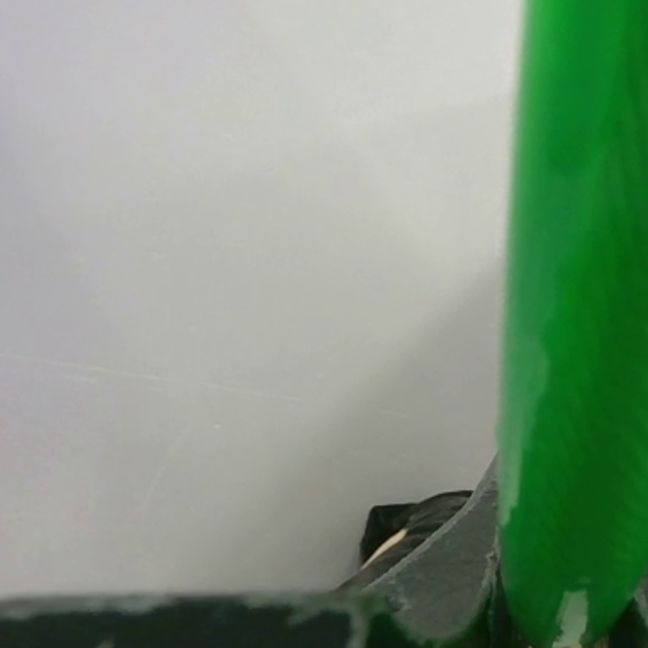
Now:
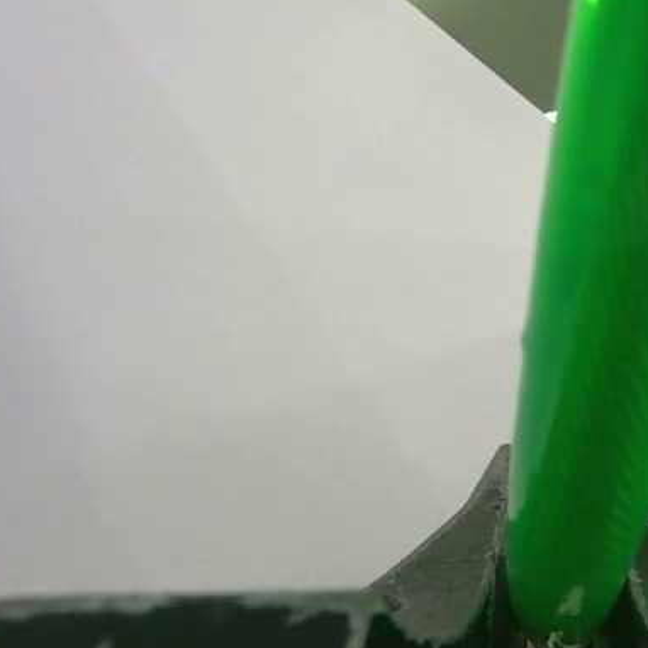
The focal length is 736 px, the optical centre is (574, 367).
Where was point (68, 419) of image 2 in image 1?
[20, 161]
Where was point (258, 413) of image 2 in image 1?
[233, 166]
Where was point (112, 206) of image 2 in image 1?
out of view
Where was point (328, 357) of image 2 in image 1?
[306, 107]
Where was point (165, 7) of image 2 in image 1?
out of view
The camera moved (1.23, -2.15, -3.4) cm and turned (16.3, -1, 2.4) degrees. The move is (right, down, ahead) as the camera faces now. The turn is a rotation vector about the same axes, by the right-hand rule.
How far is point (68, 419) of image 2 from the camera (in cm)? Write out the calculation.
Match in image 1: (20, 161)
Lens distortion: too large to triangulate
Estimated depth ≈ 61.9 cm
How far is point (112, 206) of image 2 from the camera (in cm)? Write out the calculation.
Match in image 1: out of view, so can't triangulate
Estimated depth ≈ 63.6 cm
